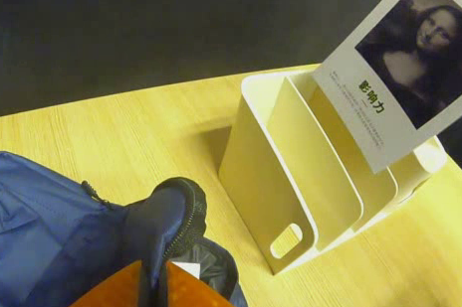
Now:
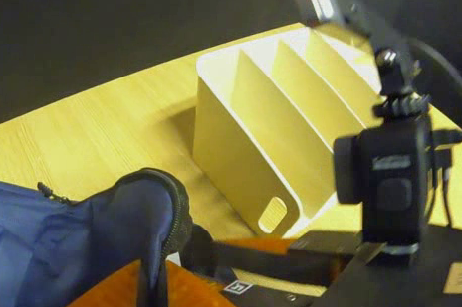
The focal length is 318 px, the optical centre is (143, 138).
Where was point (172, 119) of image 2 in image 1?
[204, 135]
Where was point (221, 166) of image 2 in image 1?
[245, 187]
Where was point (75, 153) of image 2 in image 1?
[104, 151]
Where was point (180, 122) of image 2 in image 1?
[212, 139]
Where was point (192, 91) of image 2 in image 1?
[230, 110]
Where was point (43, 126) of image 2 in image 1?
[77, 120]
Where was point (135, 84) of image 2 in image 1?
[175, 95]
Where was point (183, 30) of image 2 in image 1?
[231, 49]
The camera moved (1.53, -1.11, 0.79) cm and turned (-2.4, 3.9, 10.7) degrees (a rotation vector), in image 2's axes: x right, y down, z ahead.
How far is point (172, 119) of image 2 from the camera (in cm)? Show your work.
Same point in image 1: (204, 135)
Lens distortion: small
With the camera's turn undone = (204, 135) rotated by (2.4, -3.9, -10.7) degrees = (179, 113)
Disparity in x = 179 - 172 = 7 px, too small to triangulate
Depth ~ 57.4 cm
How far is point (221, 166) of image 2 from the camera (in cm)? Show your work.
Same point in image 1: (245, 187)
Lens distortion: too large to triangulate
Depth ~ 43.4 cm
